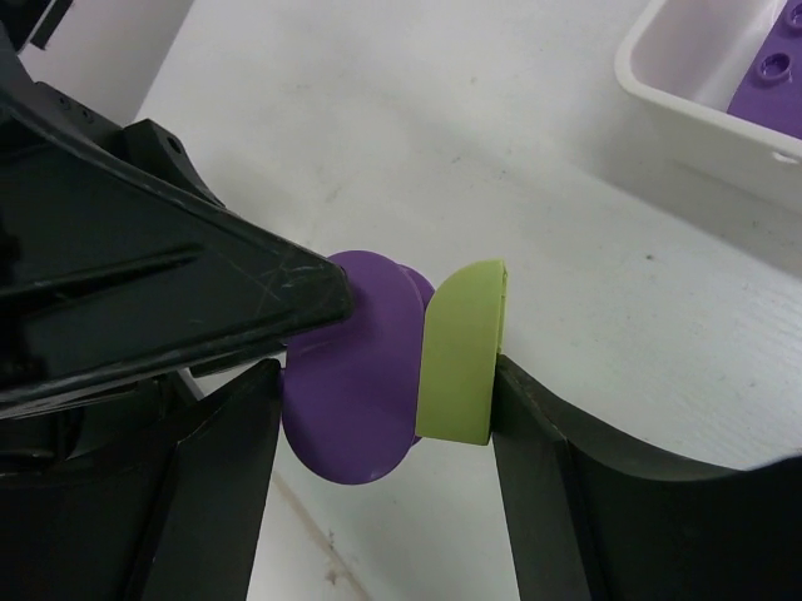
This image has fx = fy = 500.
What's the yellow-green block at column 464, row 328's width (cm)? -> around 1.9 cm
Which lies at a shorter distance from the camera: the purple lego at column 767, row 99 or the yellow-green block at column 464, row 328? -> the yellow-green block
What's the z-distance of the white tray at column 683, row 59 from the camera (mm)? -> around 182 mm
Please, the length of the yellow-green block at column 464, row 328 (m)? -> around 0.044 m
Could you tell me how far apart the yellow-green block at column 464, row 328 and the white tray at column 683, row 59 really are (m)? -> around 0.144 m
